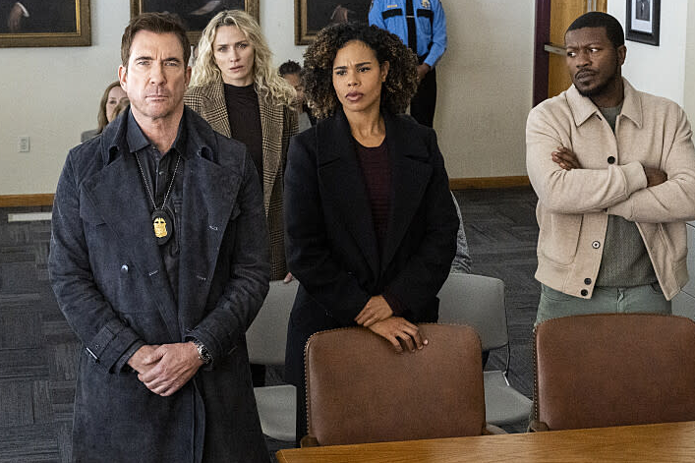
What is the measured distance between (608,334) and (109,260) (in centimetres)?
150

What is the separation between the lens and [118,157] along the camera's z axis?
473cm

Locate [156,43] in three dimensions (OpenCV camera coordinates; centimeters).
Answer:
(-44, -43, 474)

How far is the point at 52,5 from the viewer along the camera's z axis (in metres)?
15.9

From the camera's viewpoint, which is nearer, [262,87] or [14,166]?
[262,87]

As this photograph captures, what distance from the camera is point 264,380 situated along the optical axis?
8159mm

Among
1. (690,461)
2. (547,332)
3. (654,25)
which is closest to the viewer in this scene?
(690,461)

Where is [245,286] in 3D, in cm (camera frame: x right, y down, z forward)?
(-24, 13, 487)

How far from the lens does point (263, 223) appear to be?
5024mm

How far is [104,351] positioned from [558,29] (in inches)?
508

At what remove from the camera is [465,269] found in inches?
321

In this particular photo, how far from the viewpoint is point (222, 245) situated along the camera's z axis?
4812 mm

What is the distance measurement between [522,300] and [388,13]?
531 centimetres

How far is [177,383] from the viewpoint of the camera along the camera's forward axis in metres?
4.66

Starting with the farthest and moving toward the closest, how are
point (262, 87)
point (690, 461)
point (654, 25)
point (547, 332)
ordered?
point (654, 25)
point (262, 87)
point (547, 332)
point (690, 461)

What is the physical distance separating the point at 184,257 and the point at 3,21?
1151cm

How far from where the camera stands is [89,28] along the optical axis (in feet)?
52.8

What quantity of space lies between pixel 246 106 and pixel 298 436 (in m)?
2.30

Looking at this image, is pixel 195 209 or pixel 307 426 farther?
pixel 307 426

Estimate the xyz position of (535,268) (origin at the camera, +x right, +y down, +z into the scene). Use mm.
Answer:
(1156, 230, 12745)

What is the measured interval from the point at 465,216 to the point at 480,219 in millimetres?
234

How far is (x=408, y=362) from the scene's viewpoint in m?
5.32

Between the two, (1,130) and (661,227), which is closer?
(661,227)
